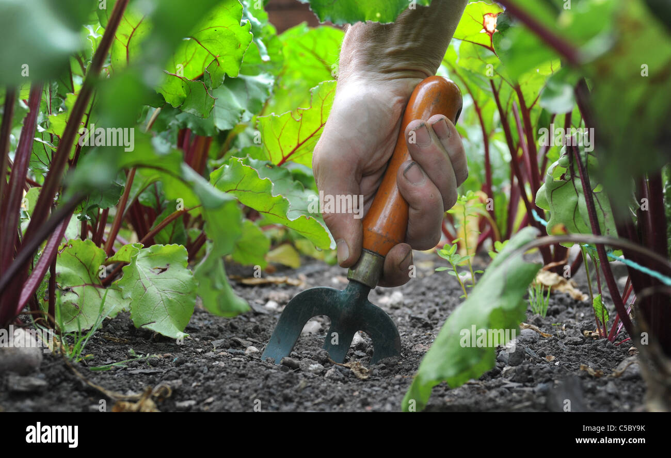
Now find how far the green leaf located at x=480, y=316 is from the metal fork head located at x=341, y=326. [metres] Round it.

Approximately 0.15 m.

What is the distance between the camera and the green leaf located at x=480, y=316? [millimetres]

Roughly 324 mm.

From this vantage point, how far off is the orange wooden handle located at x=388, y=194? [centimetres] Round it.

Around 47 cm.

